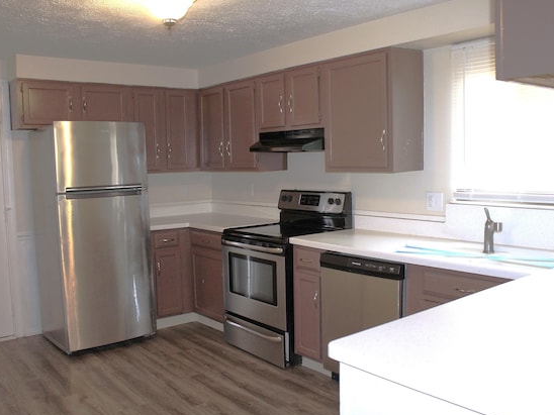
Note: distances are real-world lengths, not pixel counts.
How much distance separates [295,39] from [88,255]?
221 cm

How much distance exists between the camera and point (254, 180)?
16.6 ft

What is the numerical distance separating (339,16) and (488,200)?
142 cm

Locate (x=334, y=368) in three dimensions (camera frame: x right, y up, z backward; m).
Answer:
(0.36, -1.01, -3.45)

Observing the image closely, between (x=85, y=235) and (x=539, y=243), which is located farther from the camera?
(x=85, y=235)

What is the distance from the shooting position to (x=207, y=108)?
5.08 meters

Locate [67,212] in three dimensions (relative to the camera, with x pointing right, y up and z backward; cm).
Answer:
(-155, -4, -407)

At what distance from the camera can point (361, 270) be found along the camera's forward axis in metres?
3.18

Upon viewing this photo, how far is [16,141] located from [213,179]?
185cm

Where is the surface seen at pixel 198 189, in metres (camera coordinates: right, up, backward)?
(-0.80, 0.18, -5.58)

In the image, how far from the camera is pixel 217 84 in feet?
16.0

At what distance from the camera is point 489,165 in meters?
3.24

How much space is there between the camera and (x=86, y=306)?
13.7ft

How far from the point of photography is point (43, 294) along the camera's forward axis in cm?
453

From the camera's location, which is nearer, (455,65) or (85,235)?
(455,65)

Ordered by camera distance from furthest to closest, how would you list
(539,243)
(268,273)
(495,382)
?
(268,273) → (539,243) → (495,382)

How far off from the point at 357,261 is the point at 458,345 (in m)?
1.84

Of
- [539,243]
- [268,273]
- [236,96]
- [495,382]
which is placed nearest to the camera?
[495,382]

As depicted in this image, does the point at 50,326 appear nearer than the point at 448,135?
No

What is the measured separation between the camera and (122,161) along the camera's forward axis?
14.0 ft

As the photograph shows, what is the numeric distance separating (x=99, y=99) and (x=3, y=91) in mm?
750

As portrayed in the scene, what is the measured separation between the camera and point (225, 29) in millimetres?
3561

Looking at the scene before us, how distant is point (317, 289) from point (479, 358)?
2293 millimetres
